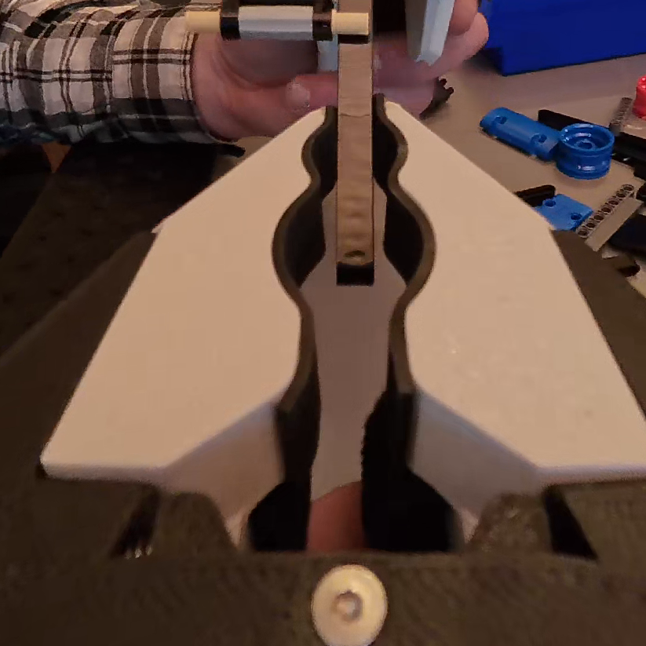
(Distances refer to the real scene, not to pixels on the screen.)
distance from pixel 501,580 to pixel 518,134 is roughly 36.1cm
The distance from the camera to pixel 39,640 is 5.6cm.
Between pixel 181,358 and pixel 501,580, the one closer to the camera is pixel 501,580.
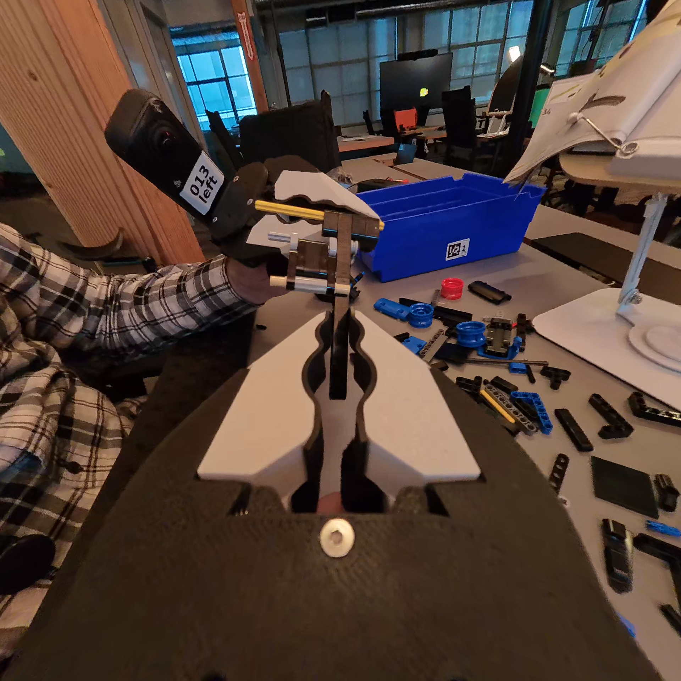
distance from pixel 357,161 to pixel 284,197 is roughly 163.9cm
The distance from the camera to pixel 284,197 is 21.0cm.
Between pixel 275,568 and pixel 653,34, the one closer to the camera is pixel 275,568.
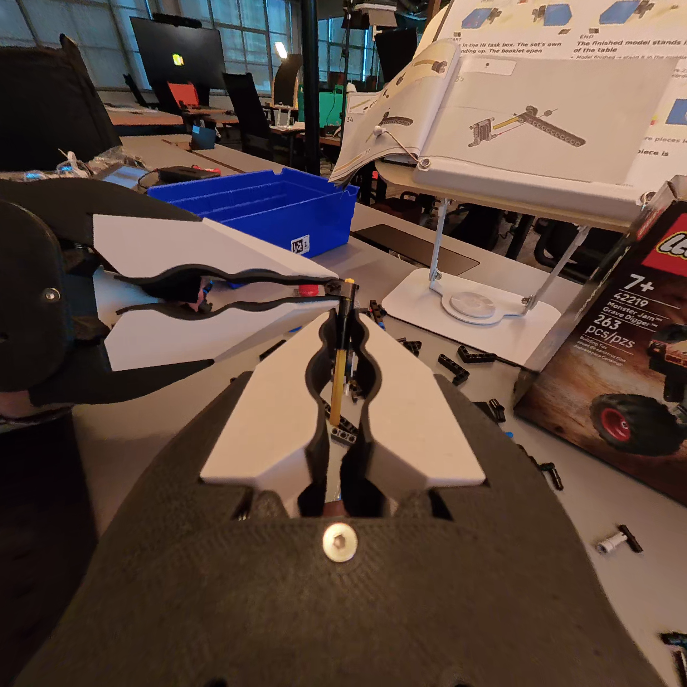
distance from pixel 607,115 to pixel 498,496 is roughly 37.3cm
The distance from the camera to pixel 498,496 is 6.0cm.
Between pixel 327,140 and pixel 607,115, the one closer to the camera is pixel 607,115.
